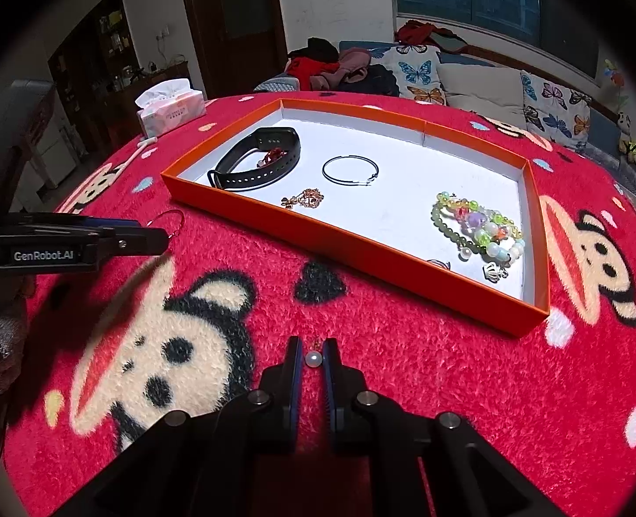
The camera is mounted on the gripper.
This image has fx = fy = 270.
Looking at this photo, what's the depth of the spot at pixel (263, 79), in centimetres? 192.5 cm
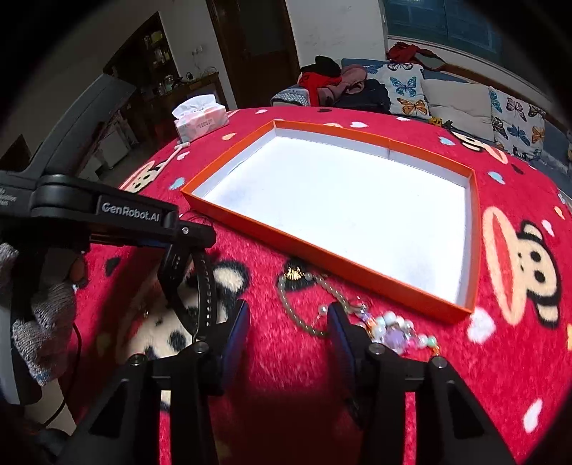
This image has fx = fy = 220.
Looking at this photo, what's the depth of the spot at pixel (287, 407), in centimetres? 11.2 cm
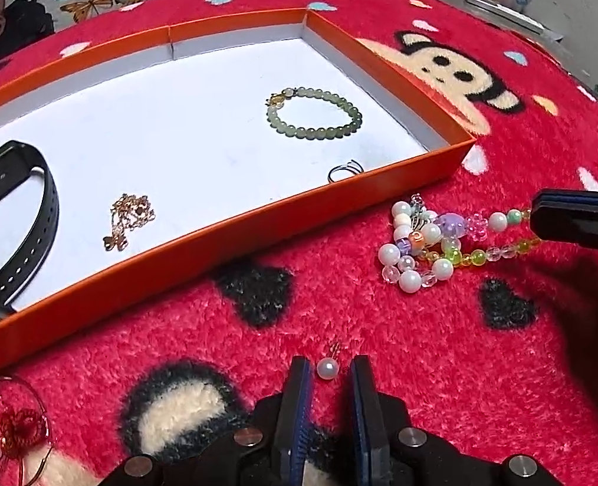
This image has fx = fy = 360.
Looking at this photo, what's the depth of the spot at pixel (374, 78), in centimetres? 22.9 cm
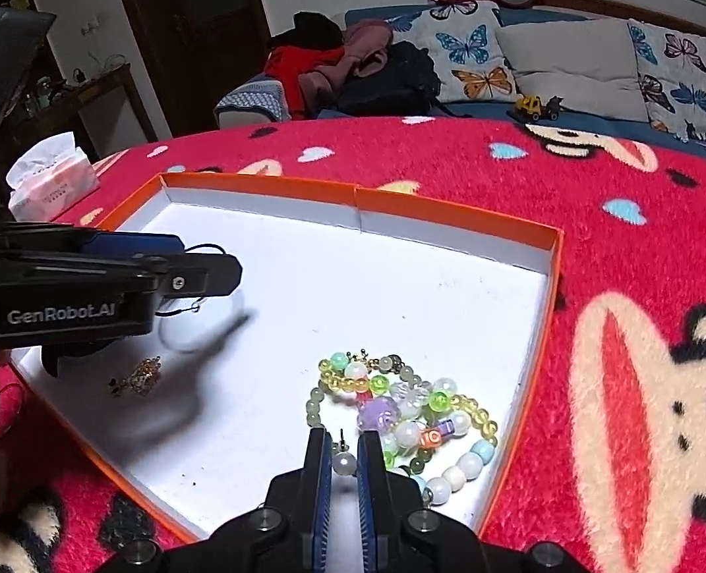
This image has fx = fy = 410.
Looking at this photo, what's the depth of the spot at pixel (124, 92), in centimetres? 212.1 cm
